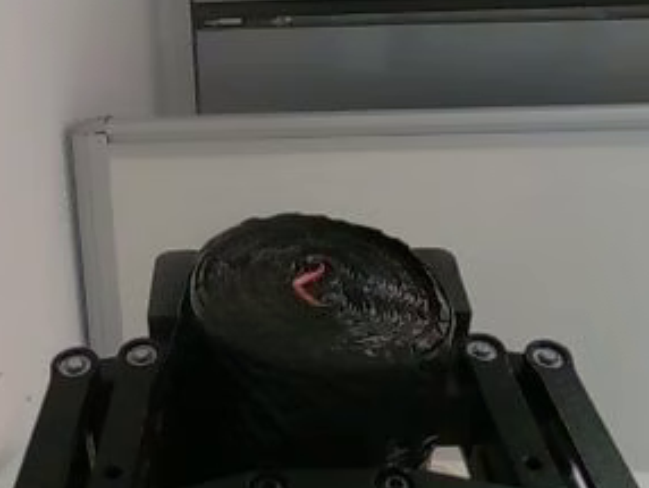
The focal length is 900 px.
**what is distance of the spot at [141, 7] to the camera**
~94.1 cm

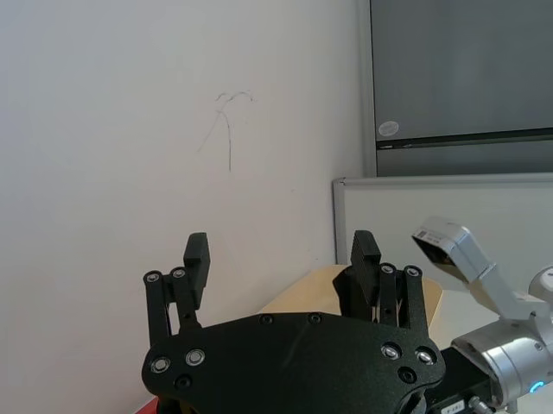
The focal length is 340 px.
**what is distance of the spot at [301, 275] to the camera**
~86.5 cm

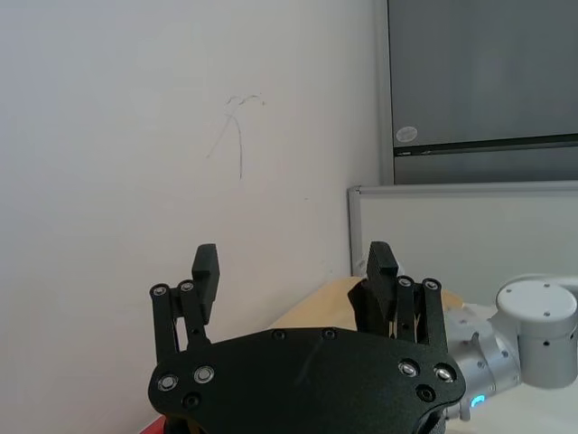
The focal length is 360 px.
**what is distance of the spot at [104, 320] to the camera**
~43.5 cm

